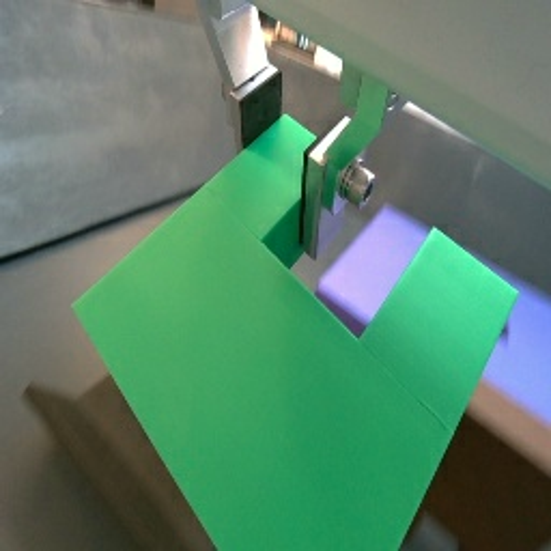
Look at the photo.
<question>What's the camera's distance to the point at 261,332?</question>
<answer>Somewhere near 99 mm.</answer>
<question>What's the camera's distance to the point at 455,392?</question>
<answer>Somewhere near 90 mm.</answer>
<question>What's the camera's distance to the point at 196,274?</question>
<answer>Somewhere near 108 mm.</answer>
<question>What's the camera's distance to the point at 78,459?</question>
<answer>Somewhere near 172 mm.</answer>
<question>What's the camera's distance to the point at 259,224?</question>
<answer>Somewhere near 116 mm.</answer>
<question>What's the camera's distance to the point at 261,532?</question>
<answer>Somewhere near 78 mm.</answer>
